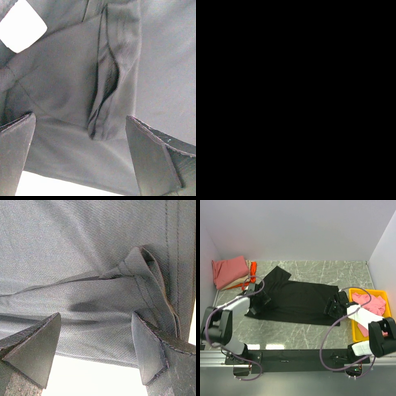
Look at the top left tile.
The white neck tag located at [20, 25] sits twelve centimetres from the camera.
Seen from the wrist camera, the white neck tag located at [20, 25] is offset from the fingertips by four centimetres left.
